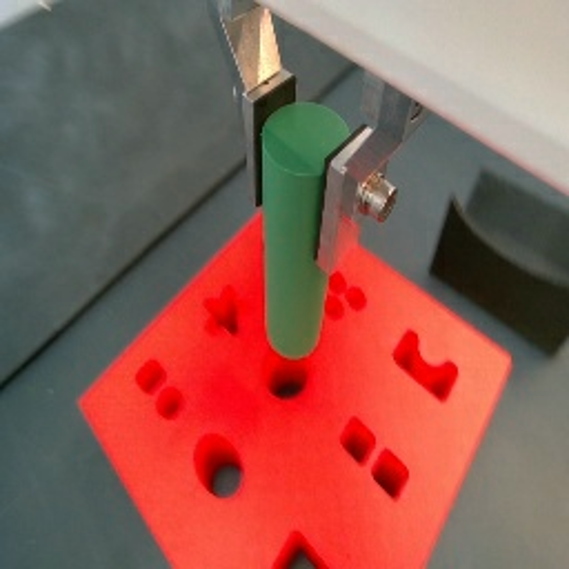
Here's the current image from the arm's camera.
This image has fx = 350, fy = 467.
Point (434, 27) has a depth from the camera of 2.5 in.
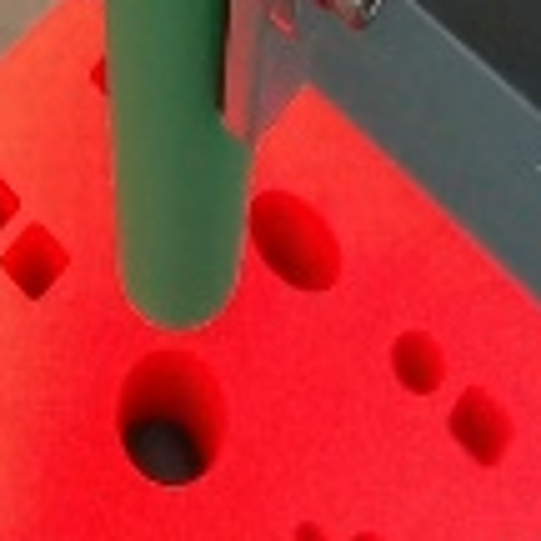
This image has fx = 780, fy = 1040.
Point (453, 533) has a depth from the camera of 10.4 in.
